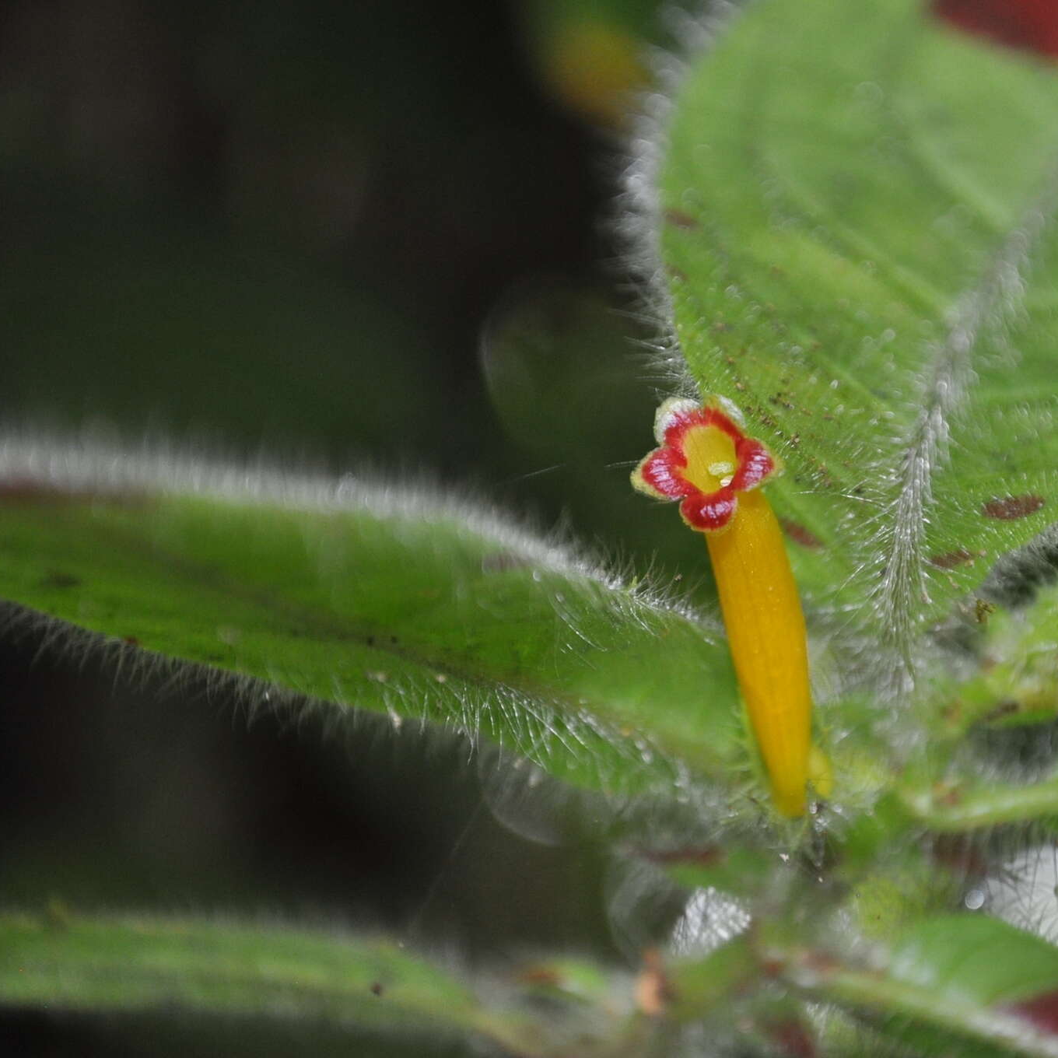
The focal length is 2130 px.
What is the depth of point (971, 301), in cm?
11.5
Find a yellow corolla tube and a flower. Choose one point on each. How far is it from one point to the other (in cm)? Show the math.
Yellow corolla tube: pixel (742, 577), depth: about 12.6 cm
Flower: pixel (702, 460), depth: about 12.4 cm
Difference in the image plane: about 0.7 cm
Depth difference = 12.6 - 12.4 = 0.2 cm
Distance = sqrt(difference in the image plane^2 + depth difference^2) = sqrt(0.7^2 + 0.2^2) = 0.7 cm
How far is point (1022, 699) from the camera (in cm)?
13.7
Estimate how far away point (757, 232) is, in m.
0.118
